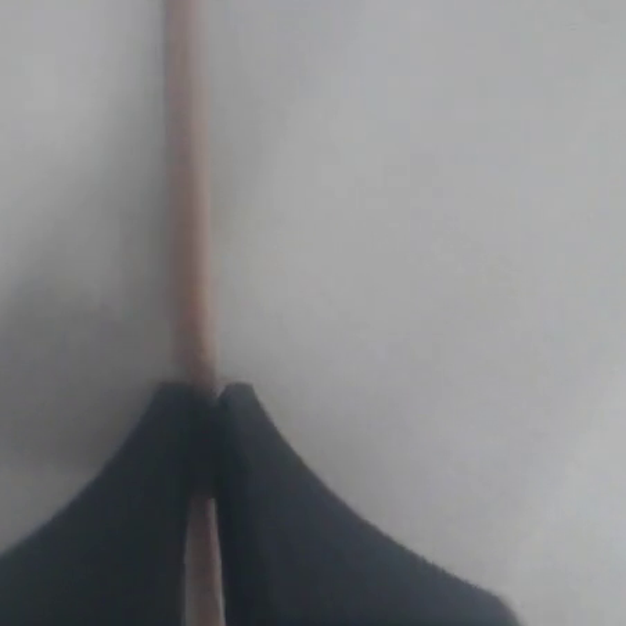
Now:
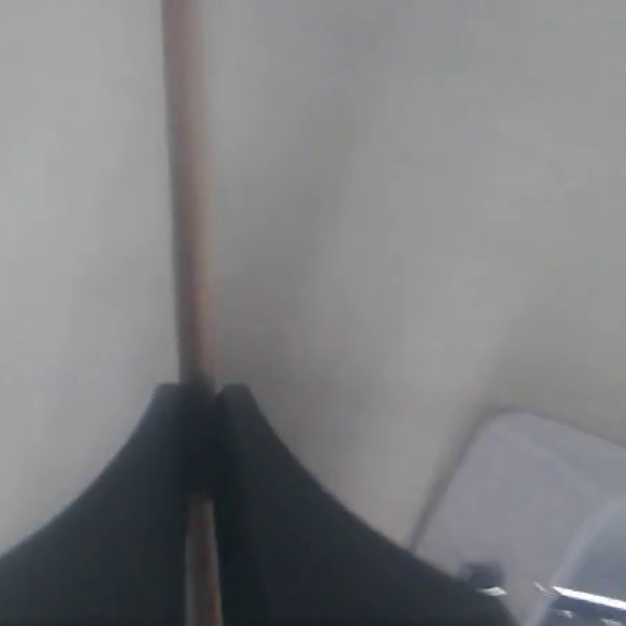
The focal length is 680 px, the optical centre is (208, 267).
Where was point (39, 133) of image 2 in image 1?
out of view
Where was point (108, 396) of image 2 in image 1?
out of view
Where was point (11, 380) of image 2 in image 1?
out of view
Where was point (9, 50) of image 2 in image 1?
out of view
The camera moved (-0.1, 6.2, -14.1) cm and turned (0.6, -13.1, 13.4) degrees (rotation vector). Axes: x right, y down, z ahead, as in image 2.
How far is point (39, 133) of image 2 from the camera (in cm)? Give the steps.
Match in image 1: out of view, so can't triangulate
Depth ~ 28.2 cm
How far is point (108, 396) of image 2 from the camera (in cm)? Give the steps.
Match in image 1: out of view, so can't triangulate
Depth ~ 29.3 cm
